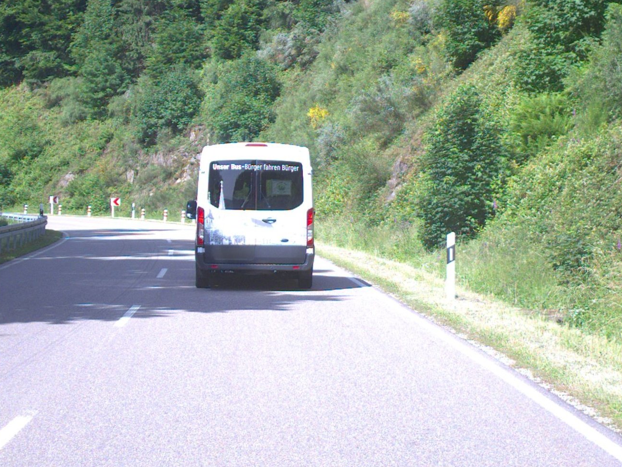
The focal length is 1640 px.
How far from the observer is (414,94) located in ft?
216

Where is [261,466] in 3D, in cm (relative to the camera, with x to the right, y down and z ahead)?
(-29, 134, 955)

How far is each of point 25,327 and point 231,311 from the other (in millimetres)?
3658

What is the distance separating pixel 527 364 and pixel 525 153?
81.3 ft

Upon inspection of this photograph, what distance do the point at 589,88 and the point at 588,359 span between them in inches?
1007

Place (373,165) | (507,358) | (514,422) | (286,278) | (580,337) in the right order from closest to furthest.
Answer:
(514,422)
(507,358)
(580,337)
(286,278)
(373,165)

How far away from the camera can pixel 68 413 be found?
38.6ft

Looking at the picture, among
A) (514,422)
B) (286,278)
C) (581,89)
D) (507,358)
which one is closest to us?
(514,422)

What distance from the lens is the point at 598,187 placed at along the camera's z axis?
1289 inches

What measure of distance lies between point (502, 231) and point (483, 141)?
5120mm

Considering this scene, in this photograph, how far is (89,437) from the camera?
10650 millimetres

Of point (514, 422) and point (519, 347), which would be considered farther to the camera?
point (519, 347)

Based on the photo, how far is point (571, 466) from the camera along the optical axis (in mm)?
9570

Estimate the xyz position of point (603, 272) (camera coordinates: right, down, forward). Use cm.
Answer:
(402, 53, 2252)

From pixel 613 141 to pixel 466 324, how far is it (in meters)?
17.0

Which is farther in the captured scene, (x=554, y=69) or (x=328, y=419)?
(x=554, y=69)

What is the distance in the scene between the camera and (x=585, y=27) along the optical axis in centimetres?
4774

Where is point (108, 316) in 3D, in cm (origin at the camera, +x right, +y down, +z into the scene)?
(-261, 107, 2120)

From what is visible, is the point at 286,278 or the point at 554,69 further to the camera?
the point at 554,69

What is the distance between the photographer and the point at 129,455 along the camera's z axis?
32.3ft

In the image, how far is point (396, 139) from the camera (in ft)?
217

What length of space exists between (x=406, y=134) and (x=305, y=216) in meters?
39.0

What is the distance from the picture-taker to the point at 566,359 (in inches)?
605
